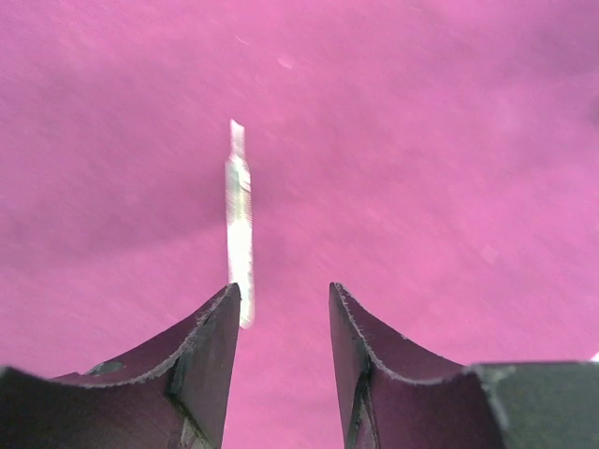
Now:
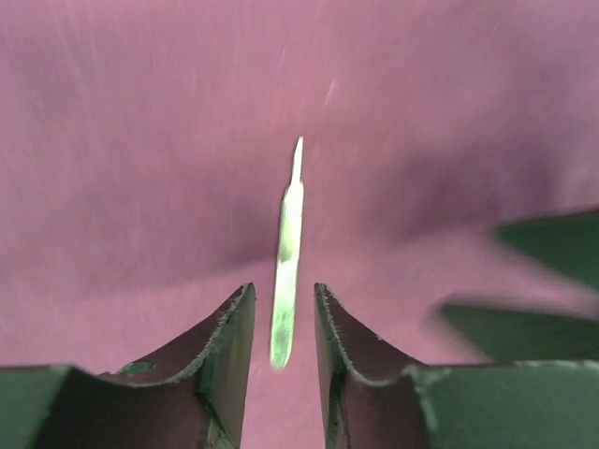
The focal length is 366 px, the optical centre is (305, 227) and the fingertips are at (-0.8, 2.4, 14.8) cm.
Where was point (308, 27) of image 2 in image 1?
[259, 19]
